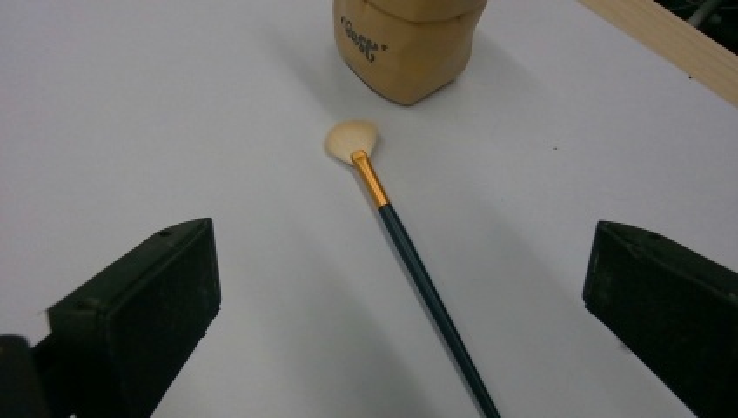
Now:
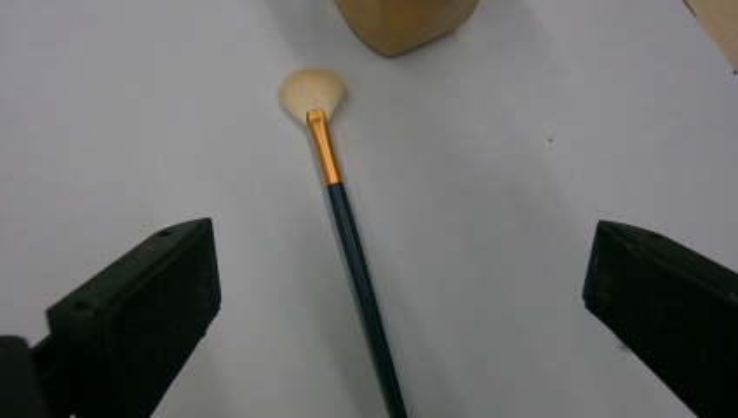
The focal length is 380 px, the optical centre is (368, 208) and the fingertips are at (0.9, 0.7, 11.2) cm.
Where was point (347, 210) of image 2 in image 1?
[399, 225]
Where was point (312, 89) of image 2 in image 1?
[352, 135]
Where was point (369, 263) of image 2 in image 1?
[426, 268]
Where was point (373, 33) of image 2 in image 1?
[392, 87]
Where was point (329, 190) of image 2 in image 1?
[381, 211]
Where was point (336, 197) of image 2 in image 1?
[388, 215]
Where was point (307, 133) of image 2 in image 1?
[352, 170]
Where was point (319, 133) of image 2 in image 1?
[363, 168]
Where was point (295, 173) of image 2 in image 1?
[347, 203]
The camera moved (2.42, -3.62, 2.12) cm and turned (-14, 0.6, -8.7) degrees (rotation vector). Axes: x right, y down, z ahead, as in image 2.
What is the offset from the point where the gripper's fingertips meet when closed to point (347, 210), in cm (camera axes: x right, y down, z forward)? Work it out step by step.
Match in image 1: (399, 225)
Lens distortion: small
With the camera's turn undone = (399, 225) rotated by (14, -0.6, 8.7) degrees = (400, 136)
Shift in y = 136 - 210 = -74 px
Pixels from centre = 136 - 208 = -72 px
Depth = (focal length * move down - pixels from centre * move ahead) / shift = (380 * (-3.62) - (-72) * 2.12) / (-74) = (-1375.6 - (-152.64)) / (-74) = -1222.96 / (-74) = 16.5 cm
Right of the camera = (x - centre x) * depth / focal length = (347 - 368) * 16.5 / 380 = -0.9 cm
Down from the camera = (y - centre y) * depth / focal length = (210 - 208) * 16.5 / 380 = 0.1 cm
Offset = (right, down, depth) - fingertips = (-0.9, 0.1, 16.5) - (0.9, 0.7, 11.2) = (-1.8, -0.6, 5.3) cm
If I closed now, would that point be between the fingertips? no
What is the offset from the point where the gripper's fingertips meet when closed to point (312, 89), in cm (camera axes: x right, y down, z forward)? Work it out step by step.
Match in image 1: (352, 135)
Lens distortion: small
With the camera's turn undone = (352, 135) rotated by (14, -0.6, 8.7) degrees = (366, 30)
Shift in y = 30 - 89 = -59 px
Pixels from centre = 30 - 208 = -178 px
Depth = (focal length * move down - pixels from centre * move ahead) / shift = (380 * (-3.62) - (-178) * 2.12) / (-59) = (-1375.6 - (-377.36)) / (-59) = -998.24 / (-59) = 16.9 cm
Right of the camera = (x - centre x) * depth / focal length = (312 - 368) * 16.9 / 380 = -2.5 cm
Down from the camera = (y - centre y) * depth / focal length = (89 - 208) * 16.9 / 380 = -5.3 cm
Offset = (right, down, depth) - fingertips = (-2.5, -5.3, 16.9) - (0.9, 0.7, 11.2) = (-3.4, -6.0, 5.7) cm
If I closed now, would that point be between the fingertips? no
